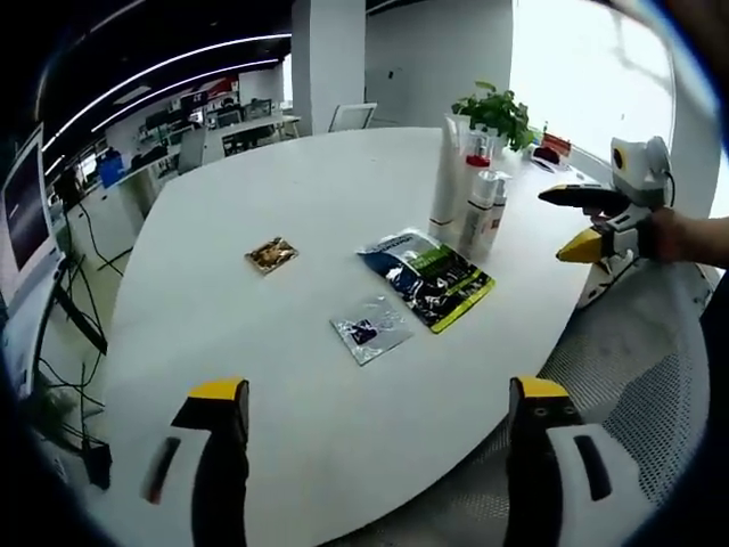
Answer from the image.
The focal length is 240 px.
| camera depth of the gold sachet at pixel (271, 253) | 32.9 cm |
| camera depth of the bottles at pixel (484, 206) | 26.8 cm |
| camera depth of the tube at pixel (447, 176) | 28.3 cm |
| camera depth of the potted plant at pixel (498, 113) | 73.3 cm |
| camera depth of the surface at (477, 454) | 14.4 cm |
